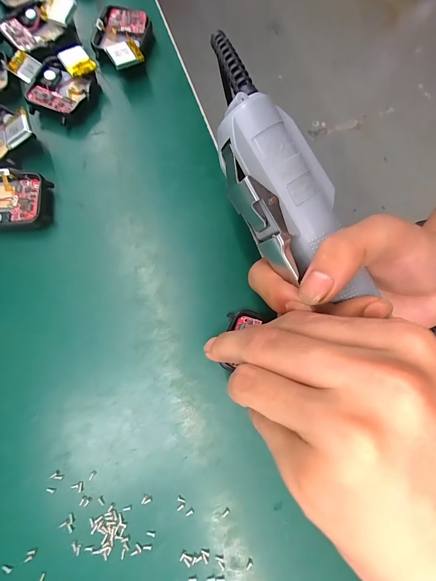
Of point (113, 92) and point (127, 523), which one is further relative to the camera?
point (113, 92)

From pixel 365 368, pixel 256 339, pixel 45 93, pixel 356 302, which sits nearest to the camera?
pixel 365 368

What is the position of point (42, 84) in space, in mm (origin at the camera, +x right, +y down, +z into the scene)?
(-122, -144, 196)

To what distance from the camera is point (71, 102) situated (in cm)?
19.4

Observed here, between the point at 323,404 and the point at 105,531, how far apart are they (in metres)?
0.138

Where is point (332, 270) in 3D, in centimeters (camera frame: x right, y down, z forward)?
(5.2, -0.9, 12.7)

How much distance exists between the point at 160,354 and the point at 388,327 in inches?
4.71

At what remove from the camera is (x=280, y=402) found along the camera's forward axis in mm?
98

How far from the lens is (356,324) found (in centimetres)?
10.7

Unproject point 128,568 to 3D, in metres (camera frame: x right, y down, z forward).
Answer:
(-0.045, 0.140, 0.142)

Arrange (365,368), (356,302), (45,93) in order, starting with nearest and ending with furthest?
(365,368) < (356,302) < (45,93)

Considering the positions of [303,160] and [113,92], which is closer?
[303,160]

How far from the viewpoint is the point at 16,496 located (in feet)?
0.493

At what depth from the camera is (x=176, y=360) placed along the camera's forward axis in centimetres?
16.8

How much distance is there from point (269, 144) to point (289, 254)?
0.053 m

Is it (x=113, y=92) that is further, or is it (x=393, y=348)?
(x=113, y=92)

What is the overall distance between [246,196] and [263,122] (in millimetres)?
34

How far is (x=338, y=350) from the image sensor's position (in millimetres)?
96

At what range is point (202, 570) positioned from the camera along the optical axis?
0.145 metres

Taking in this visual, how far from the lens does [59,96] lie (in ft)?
0.639

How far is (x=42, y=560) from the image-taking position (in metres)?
0.141

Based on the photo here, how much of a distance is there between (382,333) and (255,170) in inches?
3.54

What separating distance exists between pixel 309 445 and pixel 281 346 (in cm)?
3.4
